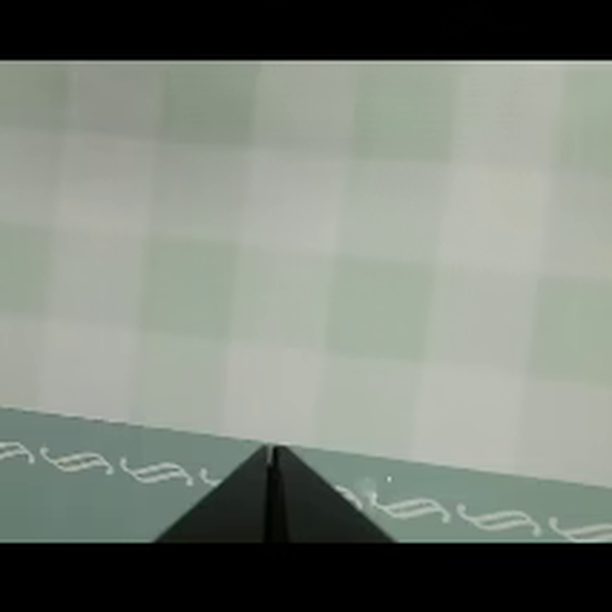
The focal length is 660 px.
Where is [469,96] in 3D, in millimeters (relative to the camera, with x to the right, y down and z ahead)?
(65, -83, 271)

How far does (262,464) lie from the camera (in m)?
0.17

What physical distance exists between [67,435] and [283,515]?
0.15 m

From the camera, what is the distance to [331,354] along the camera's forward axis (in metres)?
0.27

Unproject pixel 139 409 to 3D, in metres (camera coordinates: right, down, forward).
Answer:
(-0.071, 0.044, 0.275)

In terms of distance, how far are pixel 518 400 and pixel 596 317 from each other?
4.4 cm

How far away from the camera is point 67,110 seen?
28.2 centimetres

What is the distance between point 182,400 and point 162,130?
0.376 ft

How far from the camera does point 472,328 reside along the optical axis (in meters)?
0.27

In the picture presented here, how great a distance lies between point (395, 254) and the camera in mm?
272

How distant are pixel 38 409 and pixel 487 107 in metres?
0.22

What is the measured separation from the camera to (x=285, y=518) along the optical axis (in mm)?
157

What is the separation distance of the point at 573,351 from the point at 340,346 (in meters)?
0.09

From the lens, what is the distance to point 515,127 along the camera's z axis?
0.27m

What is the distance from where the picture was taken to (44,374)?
27.8cm

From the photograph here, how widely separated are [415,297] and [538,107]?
0.09m

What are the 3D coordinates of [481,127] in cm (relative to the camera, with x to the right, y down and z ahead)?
(6.9, -7.1, 27.1)

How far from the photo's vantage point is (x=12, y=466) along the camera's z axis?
0.912 feet
